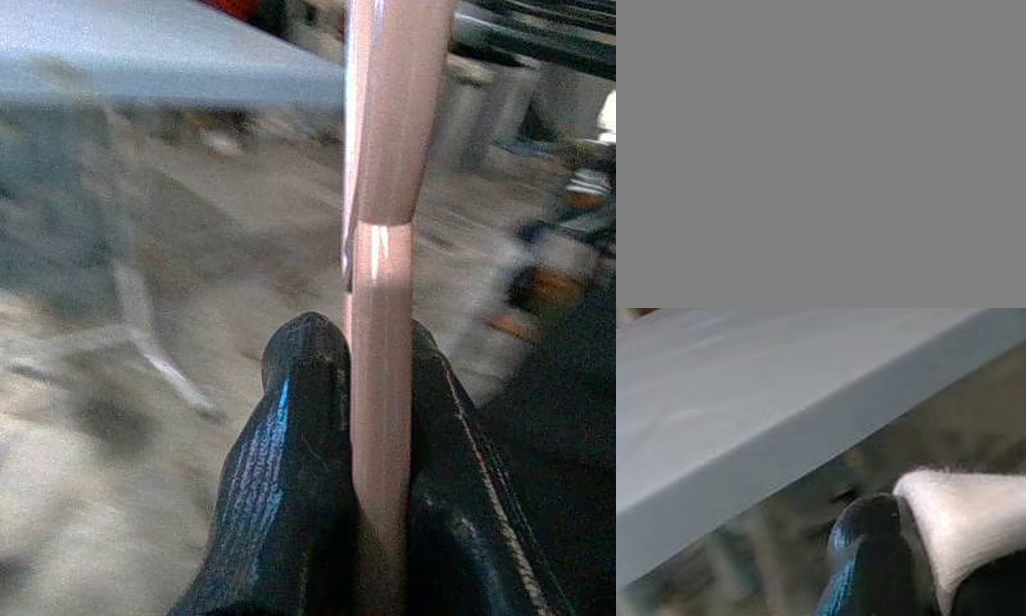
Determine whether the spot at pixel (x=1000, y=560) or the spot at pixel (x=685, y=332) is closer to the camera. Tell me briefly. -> The spot at pixel (x=1000, y=560) is in front.
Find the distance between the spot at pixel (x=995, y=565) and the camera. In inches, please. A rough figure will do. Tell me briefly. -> 3 inches.
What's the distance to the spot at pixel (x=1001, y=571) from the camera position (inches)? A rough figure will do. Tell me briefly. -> Roughly 3 inches.
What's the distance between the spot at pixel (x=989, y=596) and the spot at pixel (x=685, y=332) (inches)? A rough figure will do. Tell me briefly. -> Estimated: 32 inches.
